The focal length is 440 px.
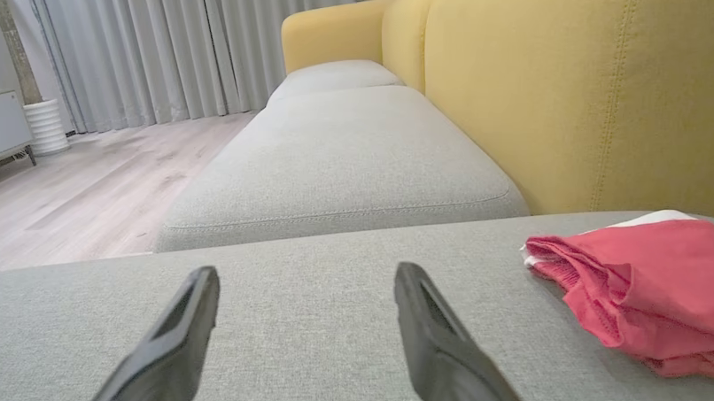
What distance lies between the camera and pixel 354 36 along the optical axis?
269.8cm

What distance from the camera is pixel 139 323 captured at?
30.1cm

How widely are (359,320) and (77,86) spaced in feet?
13.286

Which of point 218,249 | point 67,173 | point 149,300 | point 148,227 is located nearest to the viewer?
point 149,300

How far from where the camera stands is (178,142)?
108.84 inches

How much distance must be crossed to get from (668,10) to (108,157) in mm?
2840

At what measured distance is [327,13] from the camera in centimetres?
272.1

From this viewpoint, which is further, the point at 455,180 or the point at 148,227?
the point at 148,227

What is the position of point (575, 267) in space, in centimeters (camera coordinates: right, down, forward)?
(12.9, 4.1, 27.4)

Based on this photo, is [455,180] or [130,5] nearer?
[455,180]

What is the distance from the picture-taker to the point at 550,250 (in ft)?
0.996

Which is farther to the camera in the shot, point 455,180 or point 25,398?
point 455,180

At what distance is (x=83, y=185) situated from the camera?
2.063 m

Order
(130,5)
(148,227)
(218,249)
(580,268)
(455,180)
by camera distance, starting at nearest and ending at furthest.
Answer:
1. (580,268)
2. (218,249)
3. (455,180)
4. (148,227)
5. (130,5)

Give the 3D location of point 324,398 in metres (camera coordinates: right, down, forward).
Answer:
(-0.017, 0.108, 0.228)

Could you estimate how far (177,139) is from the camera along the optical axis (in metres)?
2.874

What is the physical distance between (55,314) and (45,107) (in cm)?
316.9

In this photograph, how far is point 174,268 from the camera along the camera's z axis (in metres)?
0.398

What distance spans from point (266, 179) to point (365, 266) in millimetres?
363

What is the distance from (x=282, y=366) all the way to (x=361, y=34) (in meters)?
2.663

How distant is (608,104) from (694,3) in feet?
0.396

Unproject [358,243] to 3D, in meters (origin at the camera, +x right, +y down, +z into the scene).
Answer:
(0.001, 0.042, 0.423)

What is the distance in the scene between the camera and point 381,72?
80.55 inches
